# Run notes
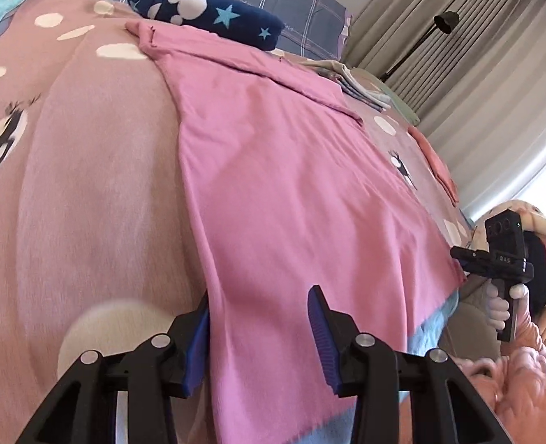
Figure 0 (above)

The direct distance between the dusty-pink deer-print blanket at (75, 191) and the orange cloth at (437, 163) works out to 85 centimeters.
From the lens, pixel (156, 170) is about 14 centimeters away.
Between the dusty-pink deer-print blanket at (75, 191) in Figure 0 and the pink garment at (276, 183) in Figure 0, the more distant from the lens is the pink garment.
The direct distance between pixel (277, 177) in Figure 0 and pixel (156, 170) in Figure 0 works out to 8 centimeters.
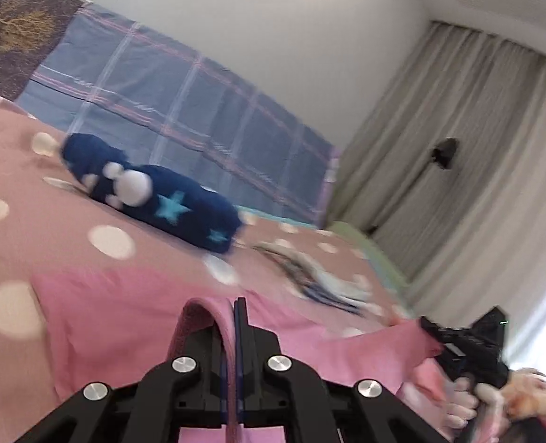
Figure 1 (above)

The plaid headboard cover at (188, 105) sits 102 centimeters from the camera.
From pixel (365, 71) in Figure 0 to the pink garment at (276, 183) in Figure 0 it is 156 centimeters.
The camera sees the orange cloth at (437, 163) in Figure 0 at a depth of 66 centimeters.
